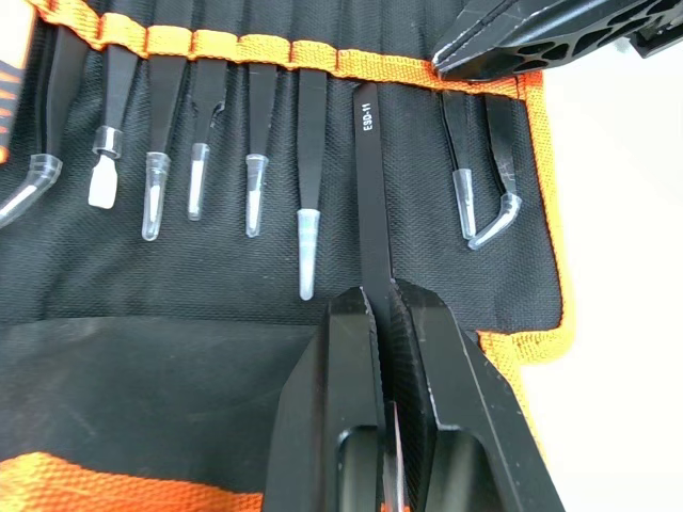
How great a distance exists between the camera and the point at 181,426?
0.332ft

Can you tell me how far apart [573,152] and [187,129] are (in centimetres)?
13.4

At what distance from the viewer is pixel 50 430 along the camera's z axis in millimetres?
96

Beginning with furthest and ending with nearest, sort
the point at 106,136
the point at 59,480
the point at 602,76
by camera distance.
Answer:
the point at 602,76 > the point at 106,136 > the point at 59,480

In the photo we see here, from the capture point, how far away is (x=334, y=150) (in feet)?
0.444

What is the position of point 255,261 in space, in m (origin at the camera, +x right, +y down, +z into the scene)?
(-0.025, 0.002, 0.121)

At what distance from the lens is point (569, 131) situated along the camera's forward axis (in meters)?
0.155

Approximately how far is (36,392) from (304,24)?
137 mm

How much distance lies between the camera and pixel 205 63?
13.3 centimetres

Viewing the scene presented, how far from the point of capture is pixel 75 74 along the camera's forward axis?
0.123m

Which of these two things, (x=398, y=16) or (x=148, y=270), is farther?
(x=398, y=16)

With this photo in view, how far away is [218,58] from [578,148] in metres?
0.131

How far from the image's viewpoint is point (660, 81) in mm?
170

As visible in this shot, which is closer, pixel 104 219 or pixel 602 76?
pixel 104 219

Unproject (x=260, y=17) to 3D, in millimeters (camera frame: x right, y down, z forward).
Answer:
(-28, -81, 143)

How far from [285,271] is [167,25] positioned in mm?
89

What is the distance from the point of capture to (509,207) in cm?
13.7

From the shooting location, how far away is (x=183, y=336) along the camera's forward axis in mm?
107

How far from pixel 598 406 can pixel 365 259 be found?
0.298 ft

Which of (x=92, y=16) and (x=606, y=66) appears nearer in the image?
(x=92, y=16)

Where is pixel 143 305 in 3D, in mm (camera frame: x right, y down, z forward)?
(-54, 14, 114)

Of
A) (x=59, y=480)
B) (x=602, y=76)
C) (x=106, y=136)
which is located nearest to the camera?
(x=59, y=480)

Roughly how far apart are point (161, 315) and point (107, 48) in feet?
0.274
